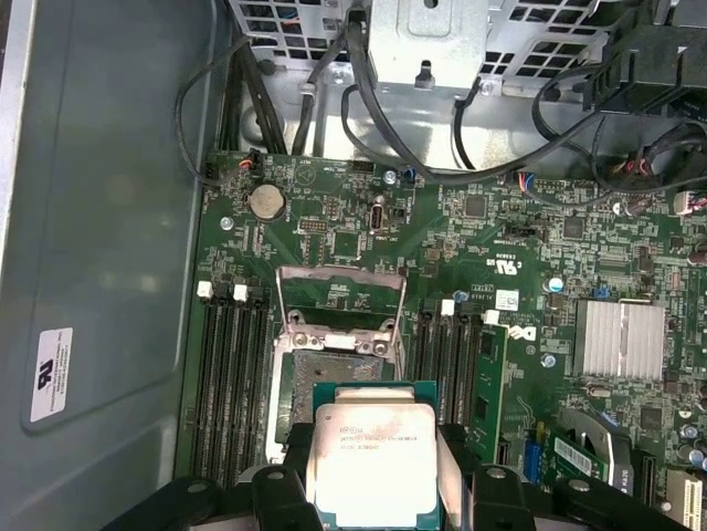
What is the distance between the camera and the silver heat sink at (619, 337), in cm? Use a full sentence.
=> The distance between the lens and the silver heat sink at (619, 337) is 24.1 cm.
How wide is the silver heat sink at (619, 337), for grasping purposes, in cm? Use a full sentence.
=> The true width of the silver heat sink at (619, 337) is 4.6 cm.
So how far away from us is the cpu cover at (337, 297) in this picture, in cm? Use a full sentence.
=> From the viewpoint of this photo, the cpu cover at (337, 297) is 25.8 cm away.
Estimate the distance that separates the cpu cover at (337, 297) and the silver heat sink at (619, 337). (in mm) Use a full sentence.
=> The vector from the cpu cover at (337, 297) to the silver heat sink at (619, 337) has a length of 159 mm.
